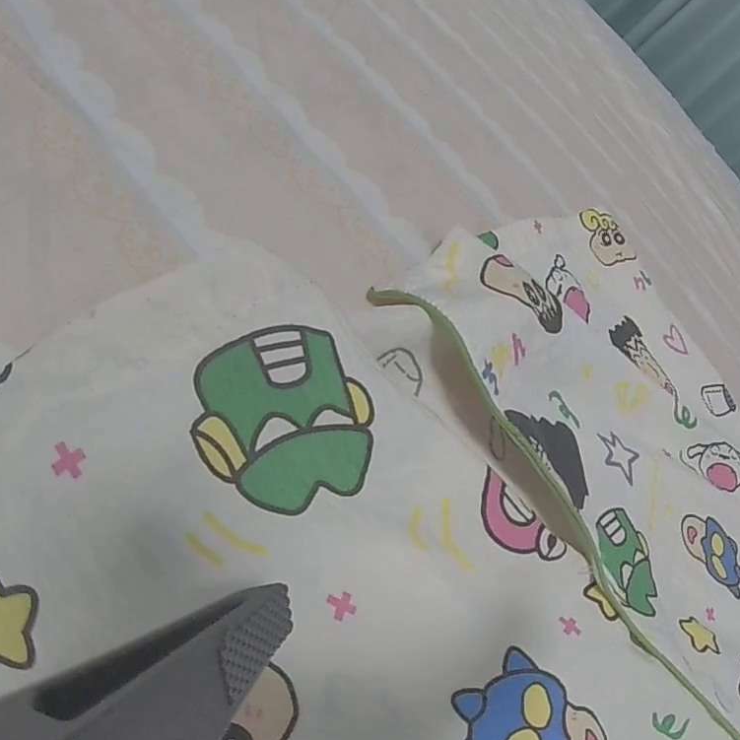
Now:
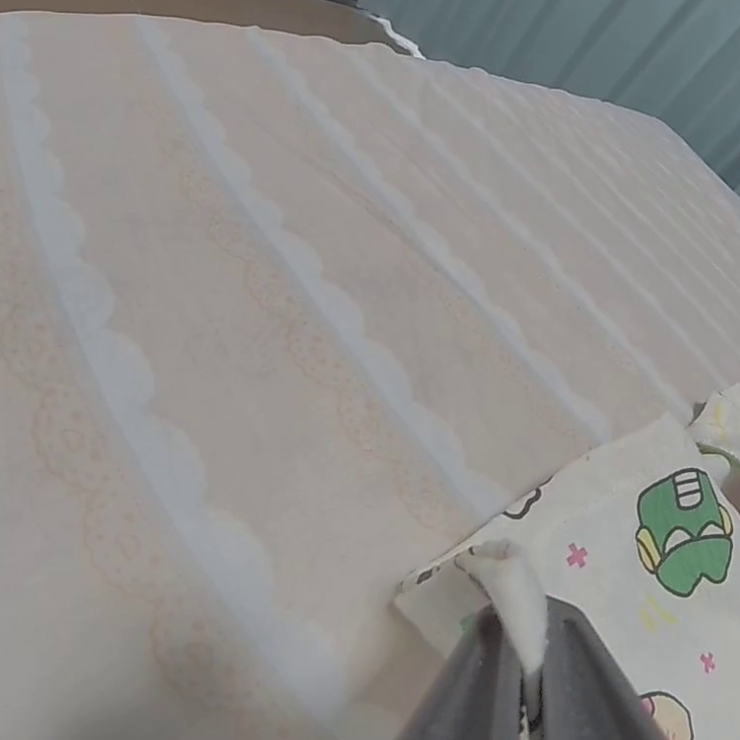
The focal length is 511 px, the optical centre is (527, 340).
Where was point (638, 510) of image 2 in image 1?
[197, 390]
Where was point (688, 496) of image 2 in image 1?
[284, 367]
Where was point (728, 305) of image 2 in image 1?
[553, 136]
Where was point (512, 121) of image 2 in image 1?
out of view
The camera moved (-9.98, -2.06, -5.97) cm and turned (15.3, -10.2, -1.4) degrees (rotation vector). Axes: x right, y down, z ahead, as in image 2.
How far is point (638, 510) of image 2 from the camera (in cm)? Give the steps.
In image 1: (197, 390)
Lens distortion: too large to triangulate
Estimated depth ≈ 17.4 cm
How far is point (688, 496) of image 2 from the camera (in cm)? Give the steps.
In image 1: (284, 367)
Lens distortion: too large to triangulate
Estimated depth ≈ 18.3 cm
